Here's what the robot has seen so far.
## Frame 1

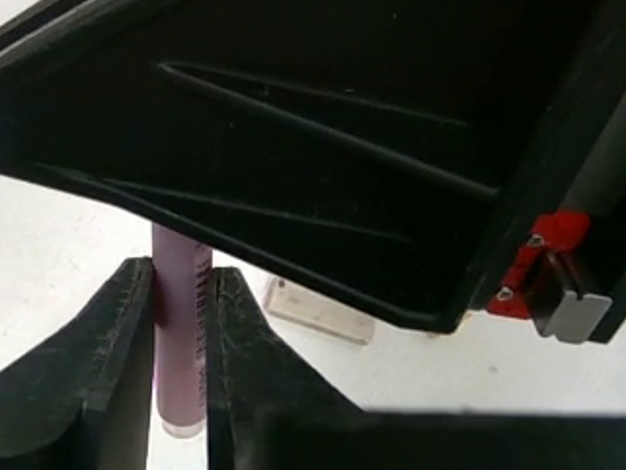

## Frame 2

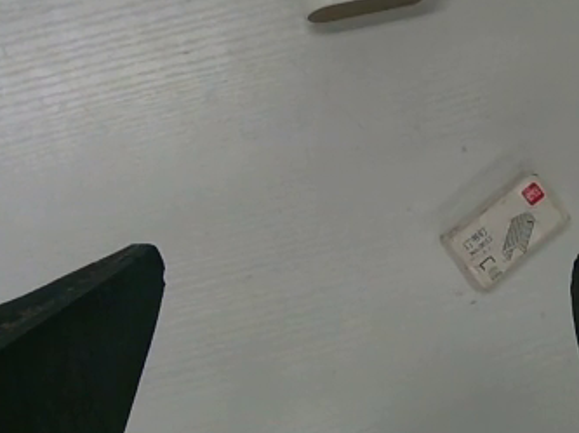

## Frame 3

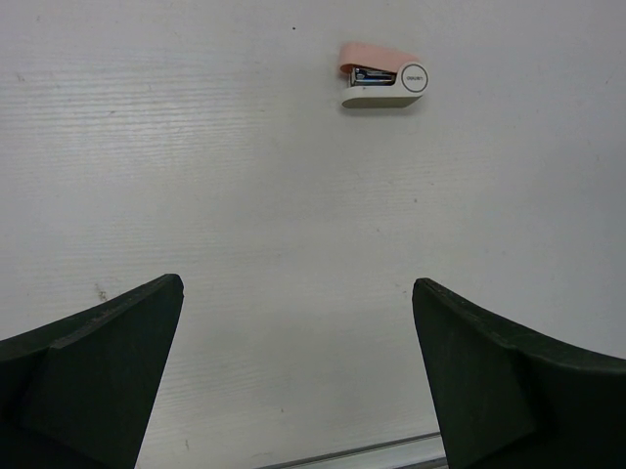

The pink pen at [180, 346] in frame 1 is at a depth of 146 millimetres.
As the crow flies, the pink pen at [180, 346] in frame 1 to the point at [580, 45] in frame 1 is 91 millimetres.
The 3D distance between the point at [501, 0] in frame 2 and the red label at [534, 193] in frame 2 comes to 97 millimetres.
